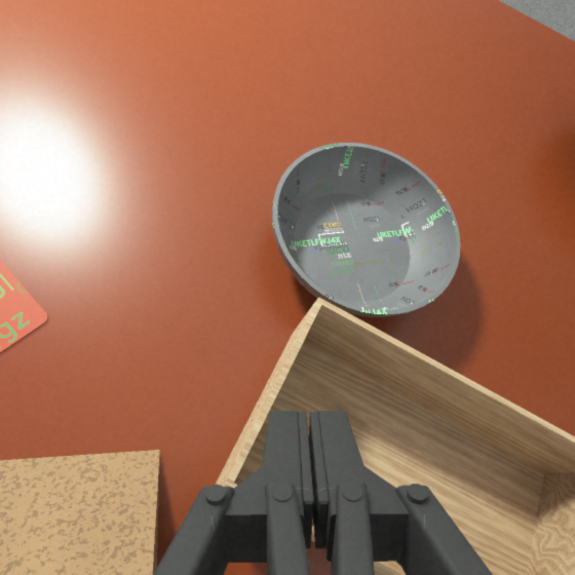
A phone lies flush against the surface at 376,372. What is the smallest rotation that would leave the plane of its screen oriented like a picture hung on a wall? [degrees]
0
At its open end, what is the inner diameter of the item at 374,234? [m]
0.094
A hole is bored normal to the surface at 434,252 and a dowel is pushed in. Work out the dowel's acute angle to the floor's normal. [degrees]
58
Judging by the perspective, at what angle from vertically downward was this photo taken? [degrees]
27
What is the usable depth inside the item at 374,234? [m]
0.024
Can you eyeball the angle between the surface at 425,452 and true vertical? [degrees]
90
